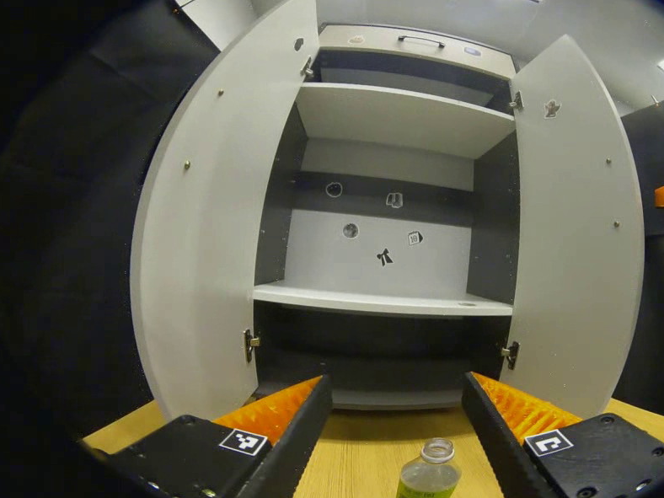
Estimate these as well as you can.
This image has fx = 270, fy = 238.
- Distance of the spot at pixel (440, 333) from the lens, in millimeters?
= 627
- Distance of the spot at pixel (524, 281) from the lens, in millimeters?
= 370
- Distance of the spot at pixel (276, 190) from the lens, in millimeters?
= 532
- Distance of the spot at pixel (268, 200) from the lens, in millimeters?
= 488
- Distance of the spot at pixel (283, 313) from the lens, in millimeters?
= 651
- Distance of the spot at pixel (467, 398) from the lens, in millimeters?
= 116
